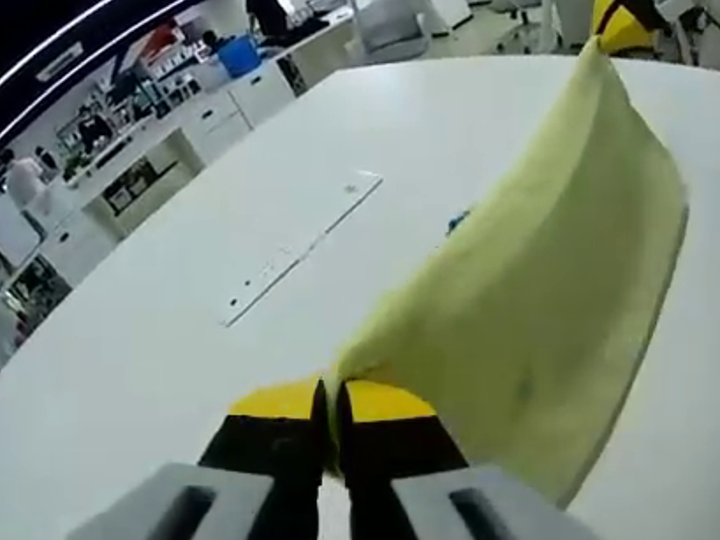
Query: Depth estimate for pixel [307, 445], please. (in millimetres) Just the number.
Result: 79
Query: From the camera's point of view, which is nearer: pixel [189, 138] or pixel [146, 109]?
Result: pixel [189, 138]
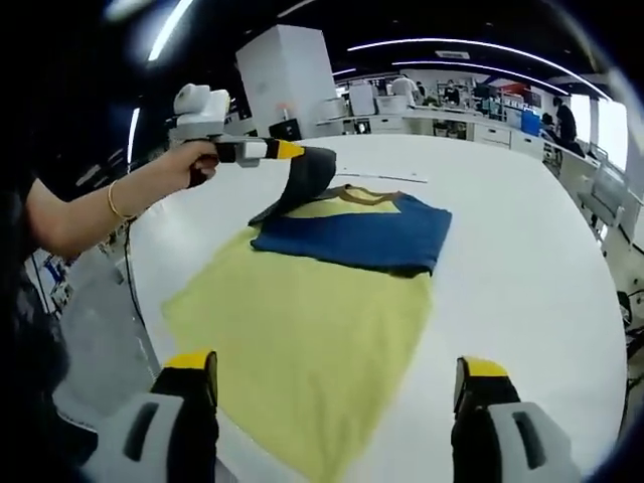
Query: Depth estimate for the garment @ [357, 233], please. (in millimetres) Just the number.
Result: 311
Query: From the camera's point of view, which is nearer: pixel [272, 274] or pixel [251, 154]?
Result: pixel [251, 154]
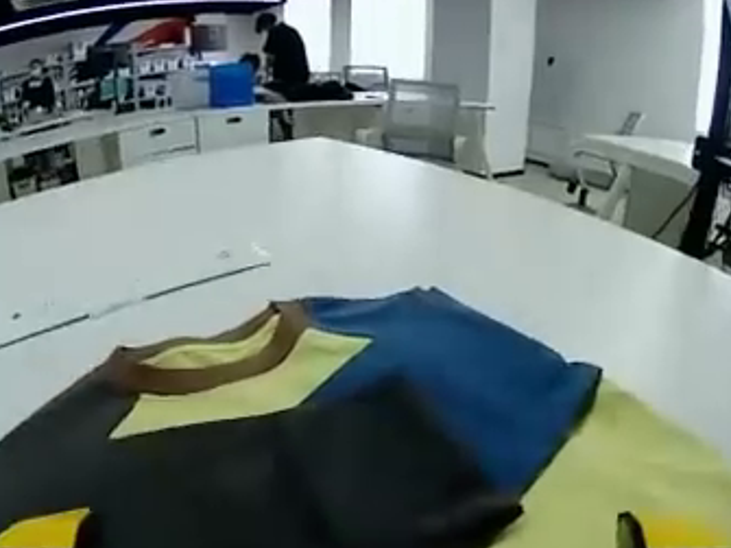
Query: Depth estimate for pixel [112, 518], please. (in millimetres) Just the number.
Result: 154
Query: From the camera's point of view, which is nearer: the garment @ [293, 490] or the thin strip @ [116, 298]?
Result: garment
